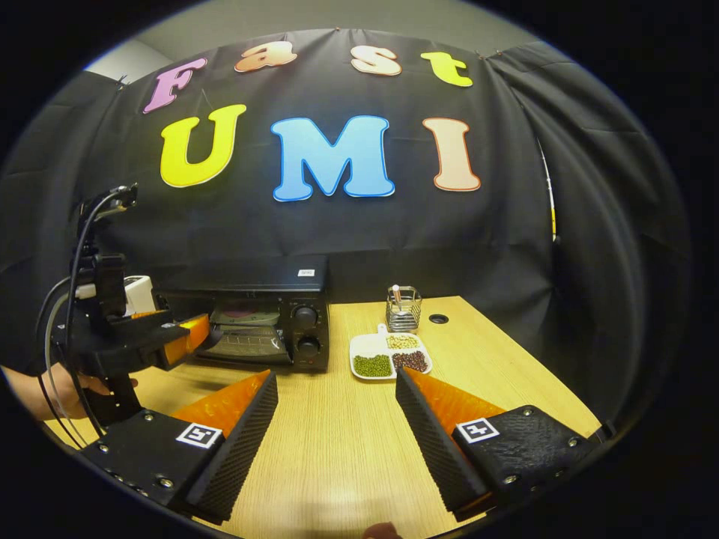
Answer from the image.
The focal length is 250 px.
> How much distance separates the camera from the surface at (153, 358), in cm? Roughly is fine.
The depth is 16 centimeters.
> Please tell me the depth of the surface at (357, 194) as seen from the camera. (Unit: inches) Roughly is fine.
I'd say 25 inches.
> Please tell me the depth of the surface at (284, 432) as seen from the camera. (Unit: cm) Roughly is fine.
Depth: 25 centimeters.
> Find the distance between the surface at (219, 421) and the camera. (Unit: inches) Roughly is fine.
Close to 3 inches.
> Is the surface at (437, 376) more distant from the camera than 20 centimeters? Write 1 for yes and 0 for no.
1
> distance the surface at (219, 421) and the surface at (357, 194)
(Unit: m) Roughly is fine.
~0.65 meters
